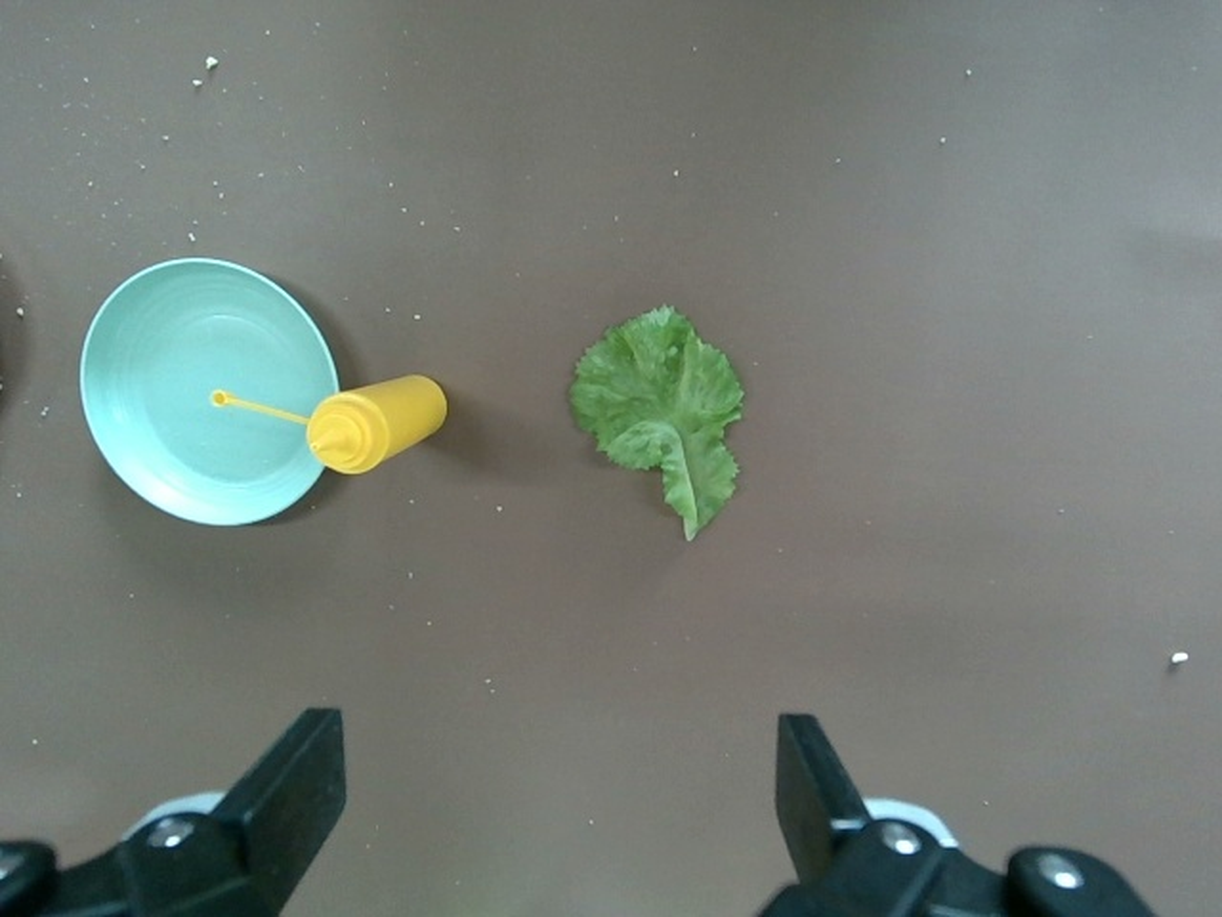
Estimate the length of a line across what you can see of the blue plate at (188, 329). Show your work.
True size ≈ 19.6 cm
Opposite edges: (182, 517), (230, 263)
Size in pixels = √((230 − 182)² + (517 − 263)²) = 258 px
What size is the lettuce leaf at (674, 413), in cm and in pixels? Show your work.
True size ≈ 14.3 cm
Opposite edges: (602, 340), (736, 477)
Size in pixels = √((736 − 602)² + (477 − 340)²) = 192 px
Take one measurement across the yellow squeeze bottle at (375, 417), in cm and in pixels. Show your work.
True size ≈ 4.2 cm
Opposite edges: (360, 388), (393, 453)
Size in pixels = √((393 − 360)² + (453 − 388)²) = 73 px
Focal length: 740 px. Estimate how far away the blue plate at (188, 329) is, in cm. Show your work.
Depth = focal length × true size ÷ size in pixels = 740 × 19.6 ÷ 258 = 56.2 cm
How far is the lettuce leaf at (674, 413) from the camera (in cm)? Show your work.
Depth = focal length × true size ÷ size in pixels = 740 × 14.3 ÷ 192 = 55.1 cm
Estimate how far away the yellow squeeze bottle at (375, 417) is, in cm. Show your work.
Depth = focal length × true size ÷ size in pixels = 740 × 4.2 ÷ 73 = 42.6 cm
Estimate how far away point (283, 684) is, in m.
0.613
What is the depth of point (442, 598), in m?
0.591
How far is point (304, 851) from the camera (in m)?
0.131
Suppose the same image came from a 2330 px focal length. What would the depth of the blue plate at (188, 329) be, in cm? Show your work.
Depth = focal length × true size ÷ size in pixels = 2330 × 19.6 ÷ 258 = 177.0 cm
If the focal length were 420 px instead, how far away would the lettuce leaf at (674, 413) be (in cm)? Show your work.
Depth = focal length × true size ÷ size in pixels = 420 × 14.3 ÷ 192 = 31.3 cm
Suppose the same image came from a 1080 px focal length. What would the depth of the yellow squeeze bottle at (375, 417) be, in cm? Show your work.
Depth = focal length × true size ÷ size in pixels = 1080 × 4.2 ÷ 73 = 62.1 cm
